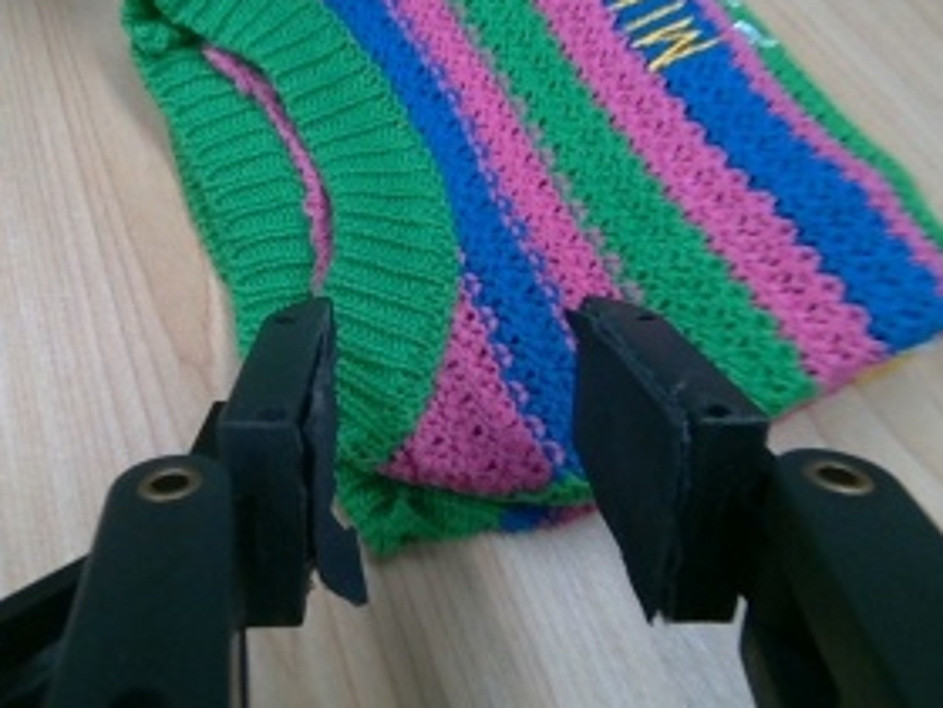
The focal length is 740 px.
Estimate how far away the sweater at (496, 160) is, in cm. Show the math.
Actual size ~ 12.7 cm
Edges: (229, 289), (766, 30)
Apparent size = sqrt((766 - 229)**2 + (289 - 30)**2) = 596 px
Depth = focal length * actual size / apparent size = 740 * 12.7 / 596 = 15.8 cm
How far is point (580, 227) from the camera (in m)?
0.137
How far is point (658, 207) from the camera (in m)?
0.140
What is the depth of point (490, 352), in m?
0.119
